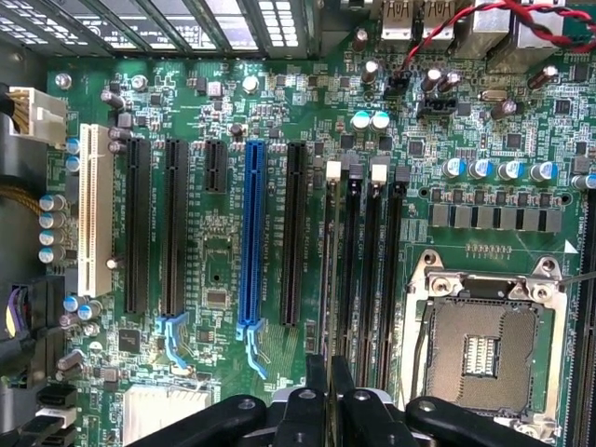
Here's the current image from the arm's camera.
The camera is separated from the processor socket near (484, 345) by 182 millimeters.
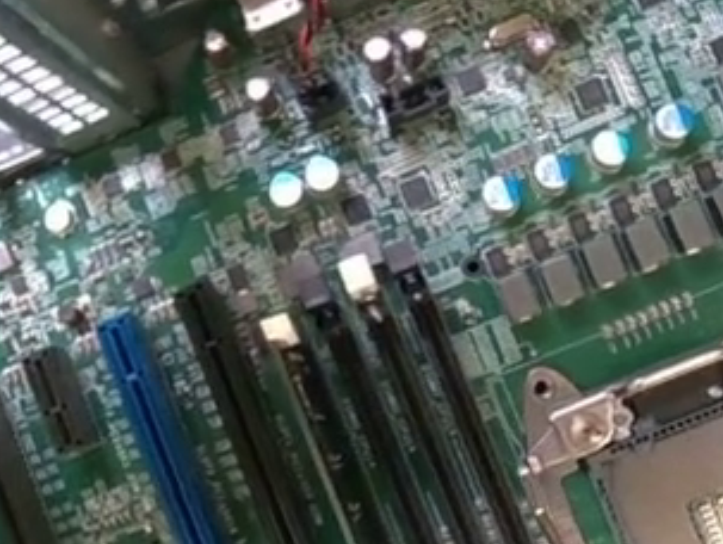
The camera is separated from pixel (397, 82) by 230 millimeters.
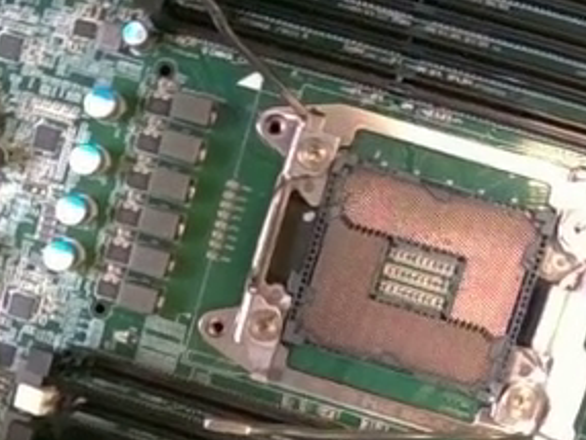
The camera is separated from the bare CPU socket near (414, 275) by 216 millimeters.
